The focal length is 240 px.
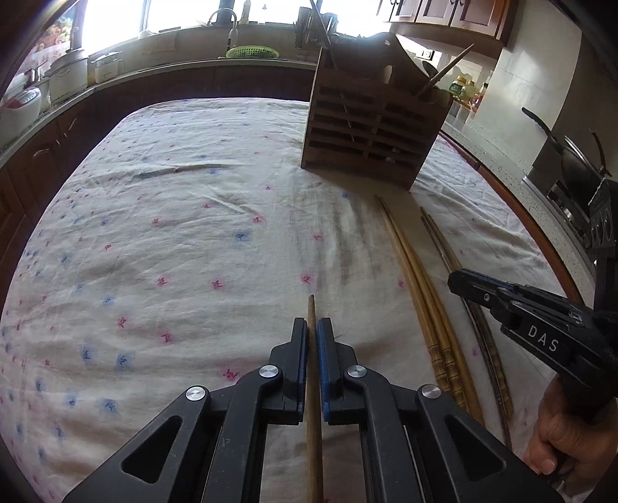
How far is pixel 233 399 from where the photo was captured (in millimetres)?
64

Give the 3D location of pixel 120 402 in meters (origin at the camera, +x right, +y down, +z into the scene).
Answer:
(-0.097, 0.073, 0.085)

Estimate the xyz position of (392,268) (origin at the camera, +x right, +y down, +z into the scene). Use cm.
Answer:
(6.8, 0.5, 18.8)

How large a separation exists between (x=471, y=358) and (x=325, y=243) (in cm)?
14.4

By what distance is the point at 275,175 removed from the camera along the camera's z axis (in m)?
0.247

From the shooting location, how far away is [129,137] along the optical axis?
0.293 m

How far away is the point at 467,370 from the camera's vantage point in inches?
5.12

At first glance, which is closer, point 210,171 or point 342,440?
point 342,440

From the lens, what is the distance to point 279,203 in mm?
219

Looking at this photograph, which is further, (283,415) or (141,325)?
(141,325)

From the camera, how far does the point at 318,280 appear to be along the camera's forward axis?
167mm

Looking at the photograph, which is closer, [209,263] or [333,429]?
[333,429]

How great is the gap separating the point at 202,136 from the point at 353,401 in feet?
1.175

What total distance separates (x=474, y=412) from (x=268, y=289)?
159 millimetres

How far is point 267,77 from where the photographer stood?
960 mm

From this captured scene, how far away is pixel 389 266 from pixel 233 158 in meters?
0.208

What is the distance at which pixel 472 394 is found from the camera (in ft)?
0.382

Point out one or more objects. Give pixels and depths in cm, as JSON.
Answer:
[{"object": "flowered tablecloth", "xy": [162, 240], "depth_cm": 16.7}, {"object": "lone wooden chopstick", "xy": [311, 309], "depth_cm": 14.9}]
